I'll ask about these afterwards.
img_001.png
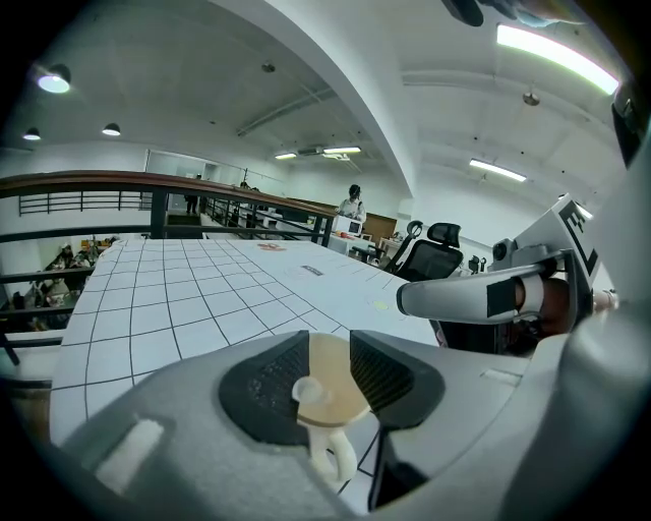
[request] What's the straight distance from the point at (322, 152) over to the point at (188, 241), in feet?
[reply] My estimate is 12.3 feet.
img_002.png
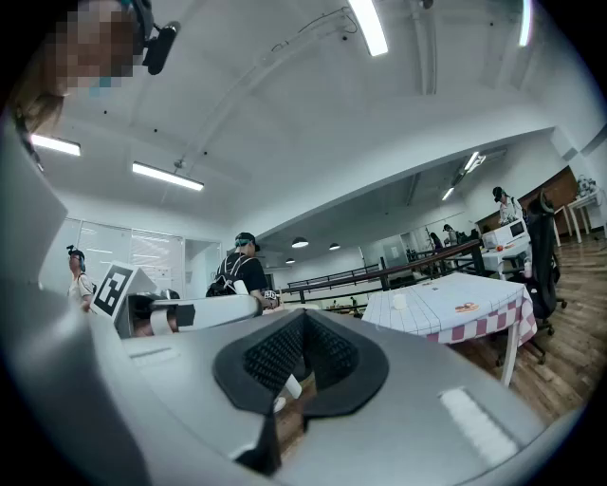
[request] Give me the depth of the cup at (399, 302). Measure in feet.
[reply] Roughly 2.6 feet.
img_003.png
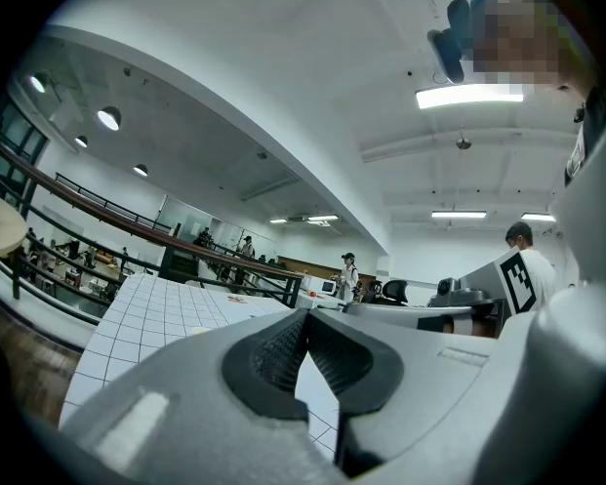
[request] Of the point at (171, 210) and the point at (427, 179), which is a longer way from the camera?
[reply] Looks like the point at (171, 210).
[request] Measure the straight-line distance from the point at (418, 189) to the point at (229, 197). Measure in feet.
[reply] Looks like 17.8 feet.
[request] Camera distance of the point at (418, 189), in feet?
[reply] About 7.8 feet.
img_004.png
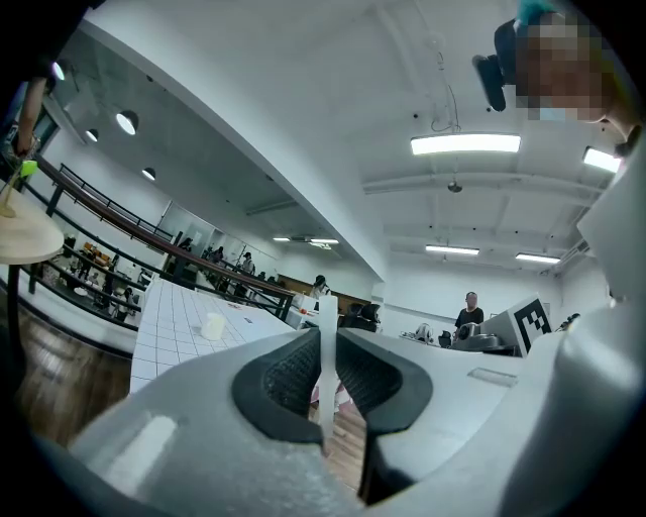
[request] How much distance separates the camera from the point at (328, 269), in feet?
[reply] Its depth is about 16.1 feet.
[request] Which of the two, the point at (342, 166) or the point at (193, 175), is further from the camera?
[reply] The more distant is the point at (193, 175).
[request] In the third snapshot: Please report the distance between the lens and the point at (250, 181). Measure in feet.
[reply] The camera is 13.0 feet from the point at (250, 181).
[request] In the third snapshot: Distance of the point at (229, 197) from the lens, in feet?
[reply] Somewhere near 15.5 feet.
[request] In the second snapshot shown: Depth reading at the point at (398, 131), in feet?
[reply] Roughly 4.4 feet.
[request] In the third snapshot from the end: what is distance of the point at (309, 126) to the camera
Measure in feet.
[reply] 6.3 feet or so.
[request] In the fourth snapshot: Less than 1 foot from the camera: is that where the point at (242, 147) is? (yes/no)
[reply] No
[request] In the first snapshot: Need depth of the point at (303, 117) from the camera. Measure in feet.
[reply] That's 8.7 feet.
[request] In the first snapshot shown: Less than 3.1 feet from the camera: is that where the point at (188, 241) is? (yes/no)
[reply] Yes
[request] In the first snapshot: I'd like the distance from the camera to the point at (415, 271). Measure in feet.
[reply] Approximately 3.6 feet.
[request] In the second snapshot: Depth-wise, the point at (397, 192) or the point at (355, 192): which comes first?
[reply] The point at (355, 192) is closer.
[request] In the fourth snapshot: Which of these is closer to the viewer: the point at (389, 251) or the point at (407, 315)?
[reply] The point at (407, 315) is nearer the lens.
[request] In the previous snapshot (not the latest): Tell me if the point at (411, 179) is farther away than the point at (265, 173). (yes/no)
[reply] No
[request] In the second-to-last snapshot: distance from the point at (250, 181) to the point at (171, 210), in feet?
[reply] It's about 9.7 feet.
